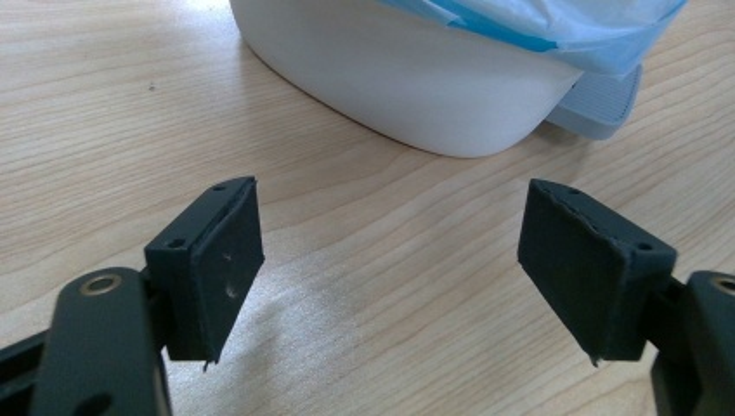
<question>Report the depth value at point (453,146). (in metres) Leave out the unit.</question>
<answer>0.172</answer>
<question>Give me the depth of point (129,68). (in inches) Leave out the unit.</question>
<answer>7.0</answer>
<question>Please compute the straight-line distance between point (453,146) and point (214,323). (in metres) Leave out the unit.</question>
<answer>0.129</answer>
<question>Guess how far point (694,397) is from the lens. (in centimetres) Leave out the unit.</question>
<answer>6.3</answer>
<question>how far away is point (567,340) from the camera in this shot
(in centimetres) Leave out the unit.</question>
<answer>14.2</answer>
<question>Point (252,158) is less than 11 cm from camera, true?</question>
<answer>no</answer>
